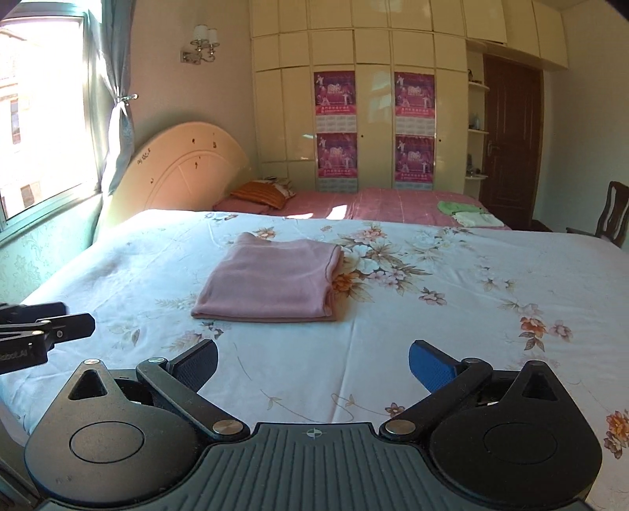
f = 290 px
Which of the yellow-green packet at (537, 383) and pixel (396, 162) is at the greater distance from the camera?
Can't see any yellow-green packet.
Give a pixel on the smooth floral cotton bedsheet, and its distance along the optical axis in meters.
(452, 314), 0.46 meters
